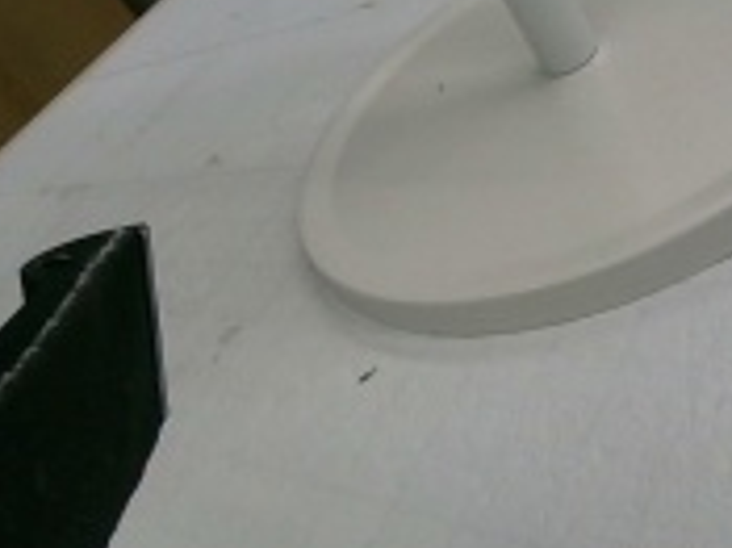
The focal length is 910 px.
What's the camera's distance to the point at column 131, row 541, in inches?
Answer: Roughly 9.8 inches
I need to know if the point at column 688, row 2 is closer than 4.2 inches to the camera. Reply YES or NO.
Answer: NO
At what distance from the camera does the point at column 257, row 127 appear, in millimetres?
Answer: Roughly 421 millimetres
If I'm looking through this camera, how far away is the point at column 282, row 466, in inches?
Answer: Roughly 9.4 inches
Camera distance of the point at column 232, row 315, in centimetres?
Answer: Roughly 30.7 centimetres
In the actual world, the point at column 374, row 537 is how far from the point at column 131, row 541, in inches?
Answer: Roughly 3.2 inches
